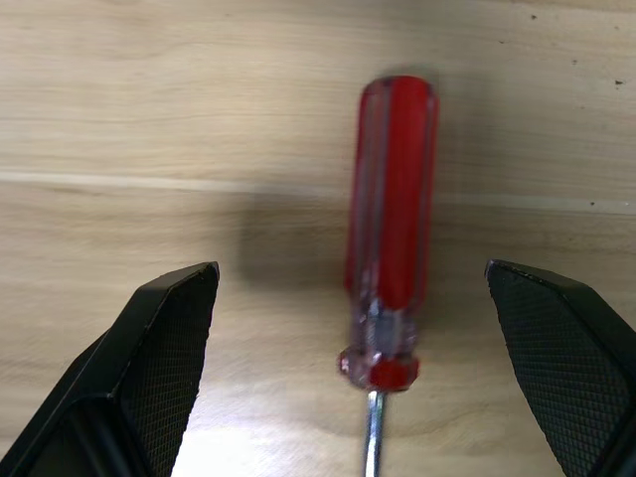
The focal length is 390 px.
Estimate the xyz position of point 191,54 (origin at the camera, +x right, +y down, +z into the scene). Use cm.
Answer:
(-3.8, -5.6, 11.7)

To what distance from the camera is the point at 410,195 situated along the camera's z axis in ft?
0.336

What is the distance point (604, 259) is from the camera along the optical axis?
0.404ft

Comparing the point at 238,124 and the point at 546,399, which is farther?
the point at 238,124

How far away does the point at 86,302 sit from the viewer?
0.379ft

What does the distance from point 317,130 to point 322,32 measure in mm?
30

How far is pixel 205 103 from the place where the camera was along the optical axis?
0.117m

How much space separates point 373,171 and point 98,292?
0.087 m

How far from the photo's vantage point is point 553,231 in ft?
0.409

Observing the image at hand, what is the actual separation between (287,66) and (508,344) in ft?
0.318

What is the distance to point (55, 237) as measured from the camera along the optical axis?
116mm

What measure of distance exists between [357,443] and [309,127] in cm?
9.5

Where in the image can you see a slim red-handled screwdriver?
(390, 229)

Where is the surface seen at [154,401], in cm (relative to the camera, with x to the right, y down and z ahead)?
(-2.7, 2.7, 6.5)

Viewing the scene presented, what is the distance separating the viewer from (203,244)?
117 mm

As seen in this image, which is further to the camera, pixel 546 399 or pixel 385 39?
pixel 385 39

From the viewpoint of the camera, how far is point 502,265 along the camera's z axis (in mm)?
94
